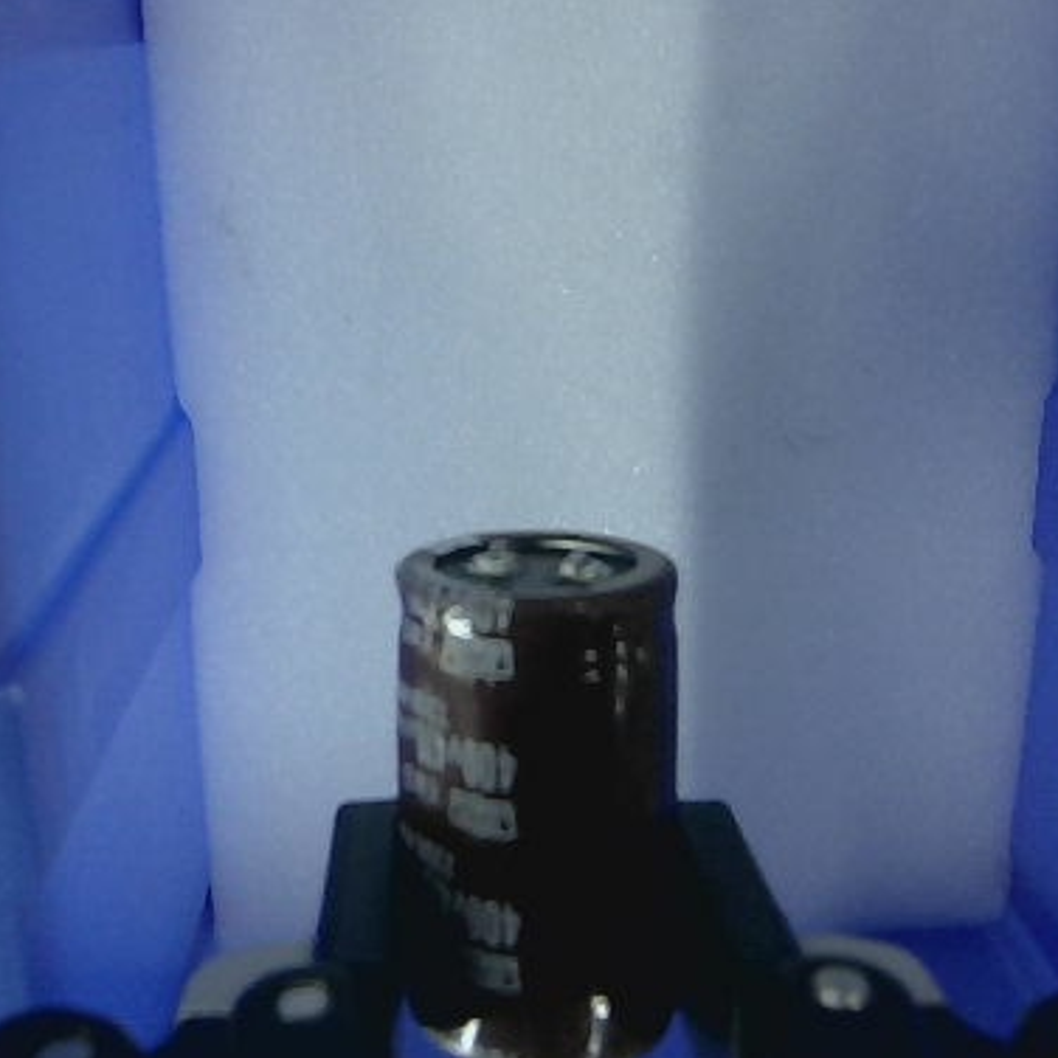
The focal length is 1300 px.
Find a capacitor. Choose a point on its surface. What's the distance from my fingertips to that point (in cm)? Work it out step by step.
Where the fingertips would meet: at (532, 880), depth ≈ 16.0 cm
Capacitor: at (536, 659), depth ≈ 13.4 cm
Ahead = object depth - fingertip depth = 13.4 - 16.0 = -2.6 cm
Right of the fingertips ≈ -0.1 cm
Down from the fingertips ≈ -3.2 cm
Straight-line distance = √(ahead² + right² + down²) = √((-2.6)² + (-0.1)² + (-3.2)²) = 4.1 cm
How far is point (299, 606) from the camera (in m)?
0.282
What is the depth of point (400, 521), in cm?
27.8
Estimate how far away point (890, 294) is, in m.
0.268
